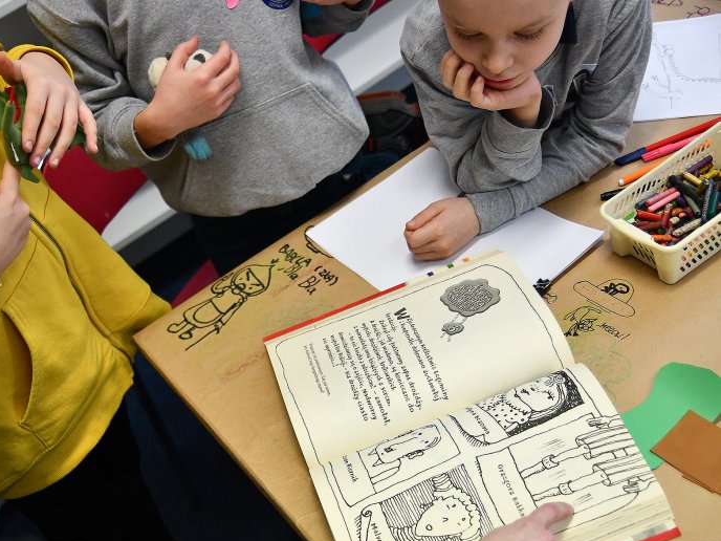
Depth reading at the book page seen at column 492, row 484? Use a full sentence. From the look of it, the book page seen at column 492, row 484 is 0.769 metres from the camera.
